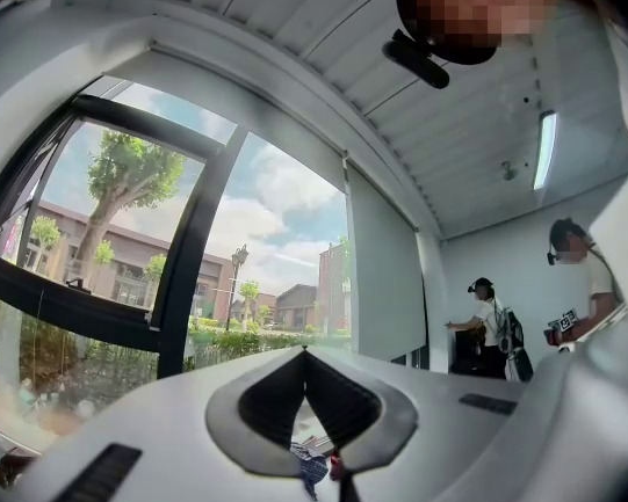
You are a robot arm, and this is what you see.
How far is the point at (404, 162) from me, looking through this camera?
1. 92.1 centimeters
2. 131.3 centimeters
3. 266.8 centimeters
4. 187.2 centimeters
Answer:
4.
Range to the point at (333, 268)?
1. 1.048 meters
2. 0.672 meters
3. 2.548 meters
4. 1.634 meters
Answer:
1.
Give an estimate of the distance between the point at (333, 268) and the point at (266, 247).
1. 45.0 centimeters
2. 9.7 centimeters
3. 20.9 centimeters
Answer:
1.
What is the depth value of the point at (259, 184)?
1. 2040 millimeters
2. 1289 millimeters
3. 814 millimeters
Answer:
3.
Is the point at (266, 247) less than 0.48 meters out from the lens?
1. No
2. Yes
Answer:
1.
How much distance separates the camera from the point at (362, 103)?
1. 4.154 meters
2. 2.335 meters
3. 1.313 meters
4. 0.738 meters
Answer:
3.
